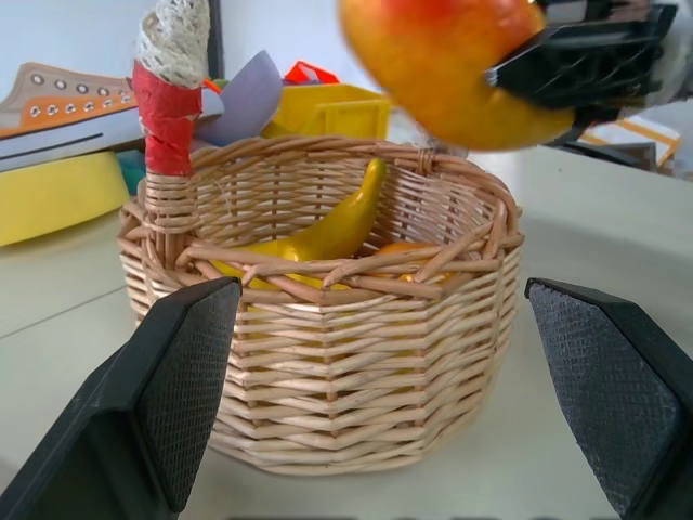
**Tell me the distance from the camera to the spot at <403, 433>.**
around 173 mm

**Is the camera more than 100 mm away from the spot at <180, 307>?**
no

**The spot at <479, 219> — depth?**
around 242 mm

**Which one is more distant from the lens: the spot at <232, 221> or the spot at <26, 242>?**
the spot at <26, 242>

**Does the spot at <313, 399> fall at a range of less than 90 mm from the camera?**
no

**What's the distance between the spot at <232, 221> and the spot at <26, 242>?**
around 218 mm

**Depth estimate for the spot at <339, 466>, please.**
around 175 mm

